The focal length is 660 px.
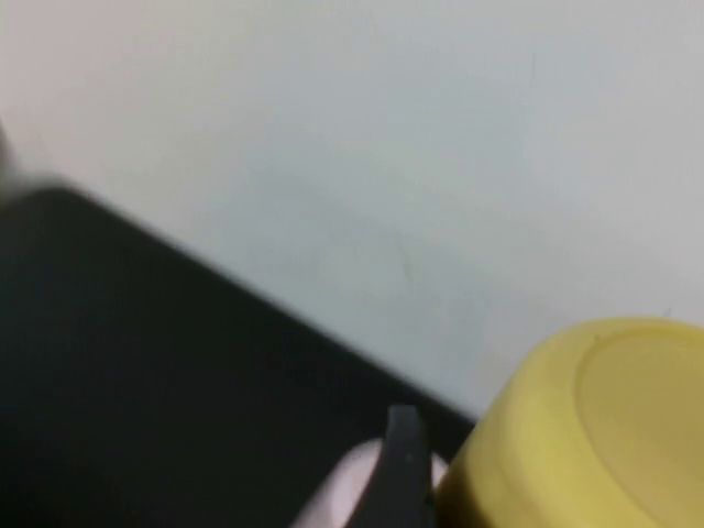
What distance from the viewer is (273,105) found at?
0.41 meters

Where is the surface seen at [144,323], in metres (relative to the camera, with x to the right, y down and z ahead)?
(-0.139, 0.037, 0.469)

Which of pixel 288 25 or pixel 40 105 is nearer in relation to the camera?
pixel 288 25

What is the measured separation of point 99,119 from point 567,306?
374 mm

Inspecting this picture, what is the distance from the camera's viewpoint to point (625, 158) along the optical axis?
30.7cm

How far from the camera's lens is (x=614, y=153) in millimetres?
309

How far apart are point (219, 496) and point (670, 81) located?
30.7cm

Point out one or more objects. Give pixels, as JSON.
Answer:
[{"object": "cup", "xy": [582, 425]}]

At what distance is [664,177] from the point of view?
30.3 centimetres

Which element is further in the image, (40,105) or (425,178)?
(40,105)

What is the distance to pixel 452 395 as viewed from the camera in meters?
0.47

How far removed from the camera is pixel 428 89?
344 mm

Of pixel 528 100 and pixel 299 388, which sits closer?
pixel 528 100

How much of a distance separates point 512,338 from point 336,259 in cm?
13.0

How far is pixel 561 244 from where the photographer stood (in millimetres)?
355

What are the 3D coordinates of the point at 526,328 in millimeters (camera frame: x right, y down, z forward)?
(112, 34, 407)

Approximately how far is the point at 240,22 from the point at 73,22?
15.8 centimetres

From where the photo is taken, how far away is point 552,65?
30.1 centimetres
